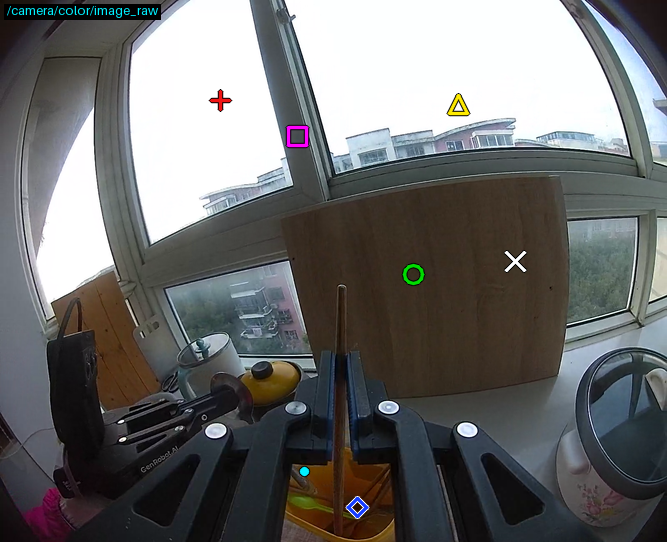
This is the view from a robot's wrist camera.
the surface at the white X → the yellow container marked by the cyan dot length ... 47.0 centimetres.
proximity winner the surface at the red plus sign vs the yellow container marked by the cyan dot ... The yellow container marked by the cyan dot.
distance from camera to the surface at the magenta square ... 43.9 centimetres.
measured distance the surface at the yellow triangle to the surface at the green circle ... 38.9 centimetres.
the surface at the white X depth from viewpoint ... 37.3 centimetres.
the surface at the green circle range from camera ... 43.8 centimetres.
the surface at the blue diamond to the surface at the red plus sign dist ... 87.1 centimetres.
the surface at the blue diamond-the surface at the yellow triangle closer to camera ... The surface at the blue diamond.
